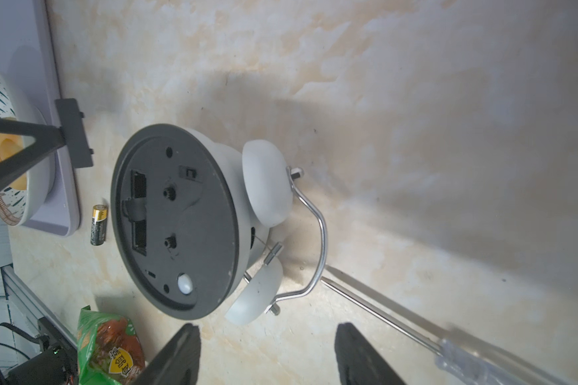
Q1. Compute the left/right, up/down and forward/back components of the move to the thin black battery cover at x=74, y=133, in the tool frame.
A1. Go 171 mm left, 48 mm up and 128 mm forward.

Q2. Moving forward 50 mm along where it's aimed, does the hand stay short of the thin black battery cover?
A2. yep

